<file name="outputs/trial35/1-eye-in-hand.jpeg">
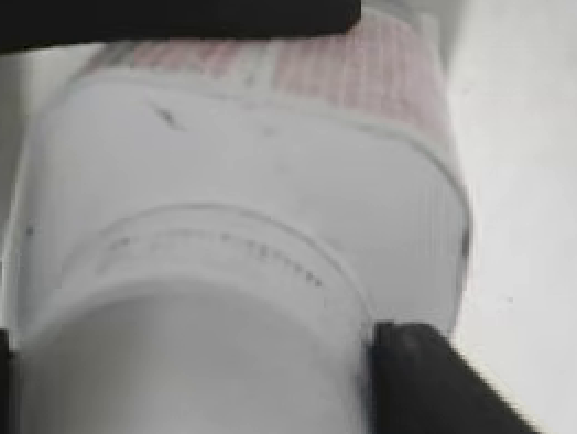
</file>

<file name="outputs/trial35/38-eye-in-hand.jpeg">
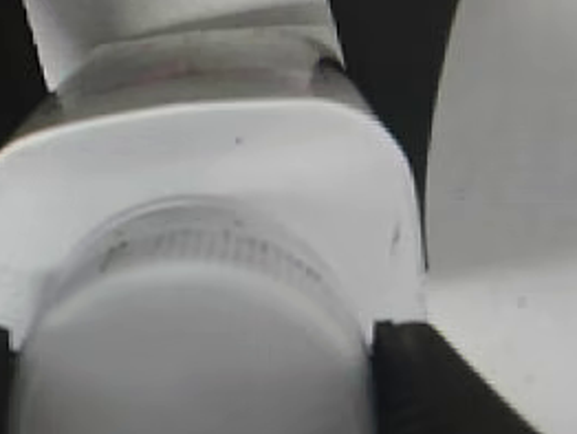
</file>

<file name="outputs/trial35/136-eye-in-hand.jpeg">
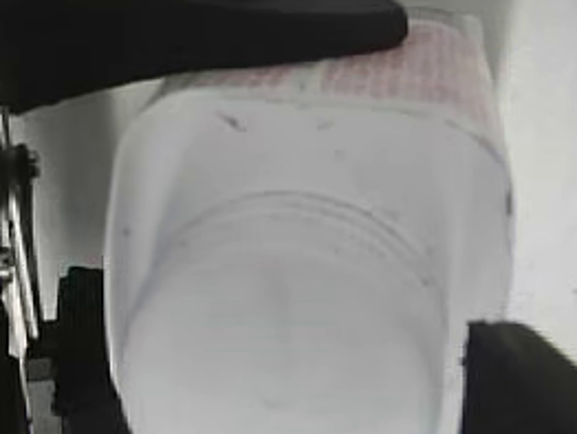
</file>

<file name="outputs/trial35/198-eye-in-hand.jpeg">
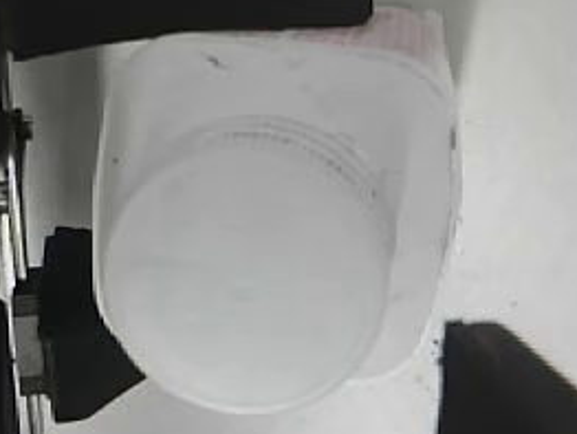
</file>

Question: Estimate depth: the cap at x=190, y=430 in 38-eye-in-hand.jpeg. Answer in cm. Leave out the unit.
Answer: 10.7

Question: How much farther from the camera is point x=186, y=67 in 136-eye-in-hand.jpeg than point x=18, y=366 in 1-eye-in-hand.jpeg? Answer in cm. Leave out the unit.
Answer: 6.2

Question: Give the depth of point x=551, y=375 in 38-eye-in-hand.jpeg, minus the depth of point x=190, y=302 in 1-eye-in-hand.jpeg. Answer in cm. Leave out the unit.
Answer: 13.7

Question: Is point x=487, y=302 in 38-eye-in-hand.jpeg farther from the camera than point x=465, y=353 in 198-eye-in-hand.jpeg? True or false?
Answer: True.

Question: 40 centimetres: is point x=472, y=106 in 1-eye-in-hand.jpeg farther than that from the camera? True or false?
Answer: False.

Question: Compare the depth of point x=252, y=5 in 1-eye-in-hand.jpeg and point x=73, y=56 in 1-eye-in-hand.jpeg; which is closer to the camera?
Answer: point x=252, y=5 in 1-eye-in-hand.jpeg

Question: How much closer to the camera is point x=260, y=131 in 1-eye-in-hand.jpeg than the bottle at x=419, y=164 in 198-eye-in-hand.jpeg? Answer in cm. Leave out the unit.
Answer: 4.3

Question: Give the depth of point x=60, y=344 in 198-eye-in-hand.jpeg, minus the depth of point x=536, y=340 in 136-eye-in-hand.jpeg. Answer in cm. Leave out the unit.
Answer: 8.2

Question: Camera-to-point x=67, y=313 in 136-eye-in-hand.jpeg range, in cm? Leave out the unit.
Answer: 20.8

